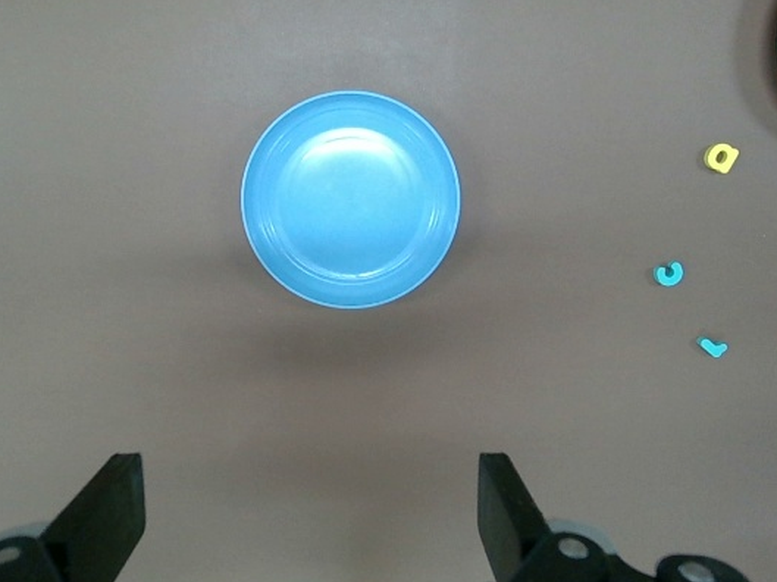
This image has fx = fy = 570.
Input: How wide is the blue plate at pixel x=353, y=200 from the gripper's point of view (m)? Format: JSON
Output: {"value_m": 0.200}
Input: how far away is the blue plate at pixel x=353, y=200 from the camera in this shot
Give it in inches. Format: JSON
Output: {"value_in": 21.1}
